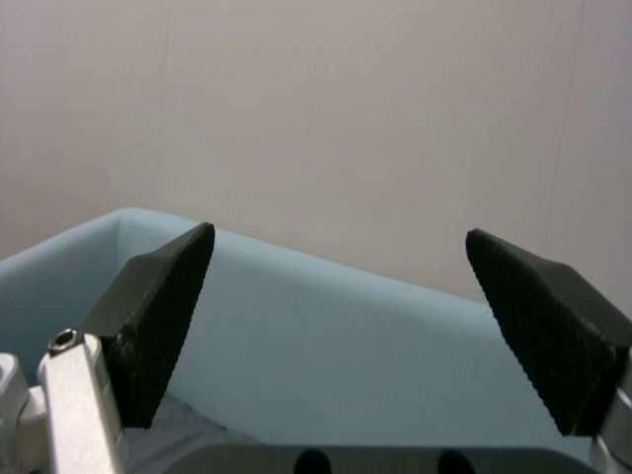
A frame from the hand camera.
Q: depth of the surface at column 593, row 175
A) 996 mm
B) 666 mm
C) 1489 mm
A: B)
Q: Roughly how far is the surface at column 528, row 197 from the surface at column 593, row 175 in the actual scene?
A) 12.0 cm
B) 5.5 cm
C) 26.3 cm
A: A)
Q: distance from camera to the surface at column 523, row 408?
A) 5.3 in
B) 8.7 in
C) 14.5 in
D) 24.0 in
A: D)
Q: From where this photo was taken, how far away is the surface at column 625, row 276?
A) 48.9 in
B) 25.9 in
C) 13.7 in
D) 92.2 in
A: B)
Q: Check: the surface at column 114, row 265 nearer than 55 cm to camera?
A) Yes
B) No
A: B)
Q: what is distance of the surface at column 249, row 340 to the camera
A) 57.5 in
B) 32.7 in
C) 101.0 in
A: B)
